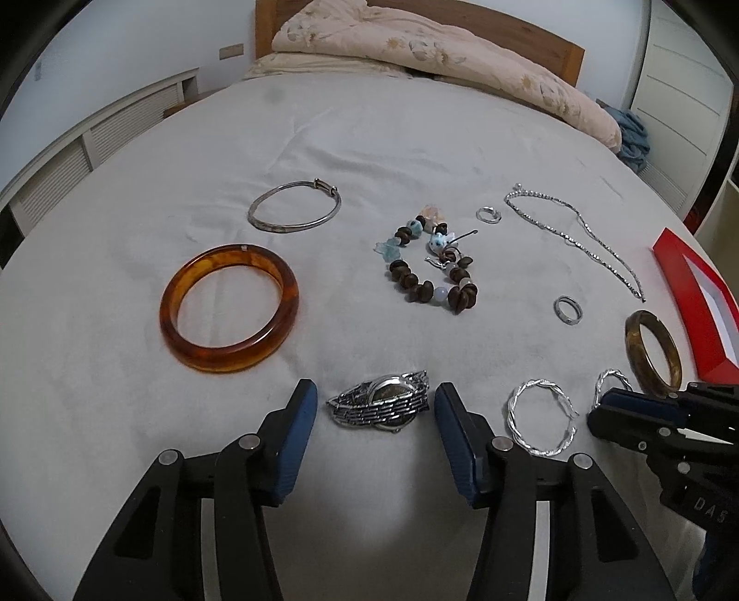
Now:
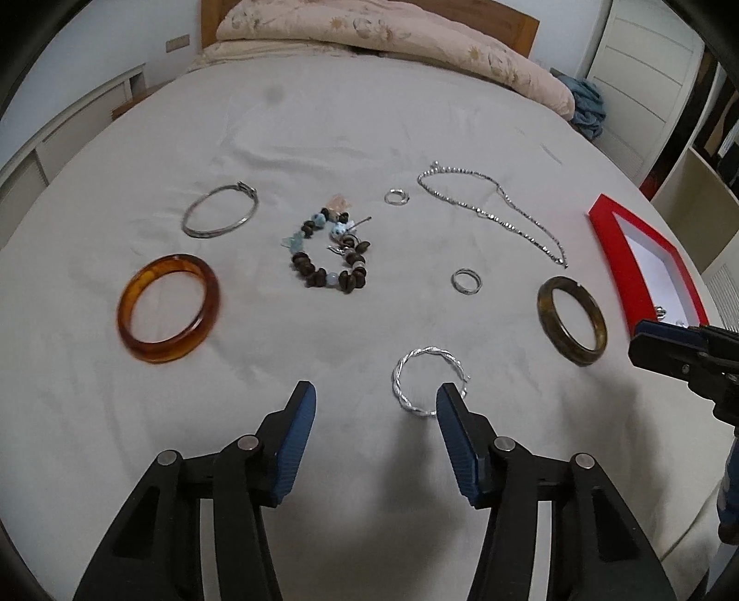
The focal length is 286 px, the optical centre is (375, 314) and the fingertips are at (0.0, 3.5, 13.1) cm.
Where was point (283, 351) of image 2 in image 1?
[385, 375]
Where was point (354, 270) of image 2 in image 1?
[464, 287]
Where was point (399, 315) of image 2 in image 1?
[511, 341]
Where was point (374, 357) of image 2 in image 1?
[486, 386]
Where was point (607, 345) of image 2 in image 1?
[681, 382]
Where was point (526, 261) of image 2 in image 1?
[612, 293]
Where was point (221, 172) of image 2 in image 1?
[293, 168]
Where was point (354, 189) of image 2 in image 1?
[443, 202]
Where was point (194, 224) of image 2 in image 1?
[263, 217]
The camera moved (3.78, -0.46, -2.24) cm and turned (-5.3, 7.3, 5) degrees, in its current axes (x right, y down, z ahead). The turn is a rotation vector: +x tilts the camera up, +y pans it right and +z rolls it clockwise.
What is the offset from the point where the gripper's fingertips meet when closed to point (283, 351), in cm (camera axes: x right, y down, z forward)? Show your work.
Match in image 1: (385, 375)
Lens distortion: small
With the camera's turn undone = (385, 375) rotated by (5.3, -7.3, -5) degrees = (353, 348)
Shift in x = 353 - 283 = 70 px
Pixels from centre = 353 - 375 = -22 px
Depth = (focal length * move right - pixels from centre * move ahead) / shift = (286 * 3.78 - (-22) * (-2.24)) / 70 = (1081.08 - 49.28) / 70 = 1031.8 / 70 = 14.7 cm
Right of the camera ~ -4.9 cm
Down from the camera ~ 2.0 cm
From the fingertips = (right, down, depth) - fingertips = (-4.9, 2.0, 14.7) - (0.0, 3.5, 13.1) = (-4.9, -1.5, 1.6) cm
Between the fingers? no
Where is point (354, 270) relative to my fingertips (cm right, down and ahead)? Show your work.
Match in image 1: (464, 287)
Lens distortion: small
With the camera's turn undone = (464, 287) rotated by (5.3, -7.3, -5) degrees = (423, 255)
Shift in x = 423 - 354 = 69 px
Pixels from centre = 423 - 375 = 48 px
Depth = (focal length * move right - pixels from centre * move ahead) / shift = (286 * 3.78 - 48 * (-2.24)) / 69 = (1081.08 - (-107.52)) / 69 = 1188.6 / 69 = 17.2 cm
Right of the camera = (x - centre x) * depth / focal length = (354 - 375) * 17.2 / 286 = -1.3 cm
Down from the camera = (y - centre y) * depth / focal length = (270 - 314) * 17.2 / 286 = -2.6 cm
From the fingertips = (right, down, depth) - fingertips = (-1.3, -2.6, 17.2) - (0.0, 3.5, 13.1) = (-1.3, -6.1, 4.1) cm
Between the fingers? no
